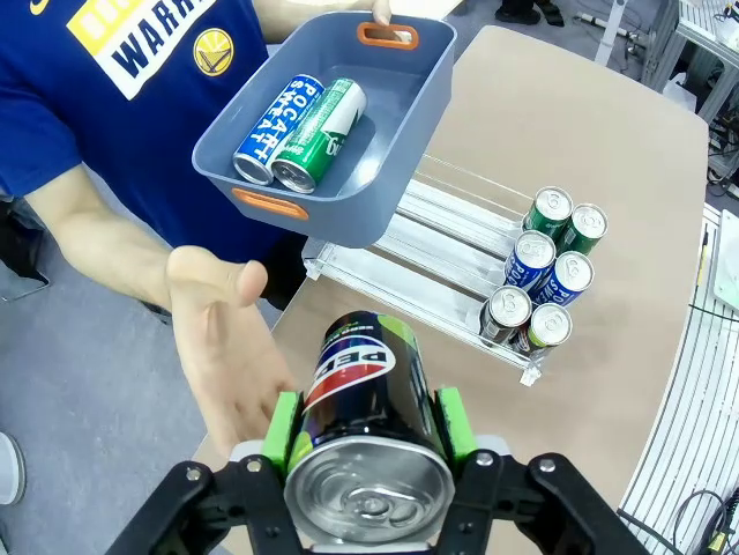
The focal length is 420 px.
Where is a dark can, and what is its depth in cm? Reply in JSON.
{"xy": [371, 480], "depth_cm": 11.2}
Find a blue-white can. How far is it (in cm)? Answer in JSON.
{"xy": [529, 260], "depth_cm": 47.7}
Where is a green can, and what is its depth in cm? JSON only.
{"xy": [308, 153], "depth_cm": 40.7}
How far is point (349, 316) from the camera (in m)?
0.204
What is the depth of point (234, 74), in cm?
50.6
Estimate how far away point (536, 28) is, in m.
2.126
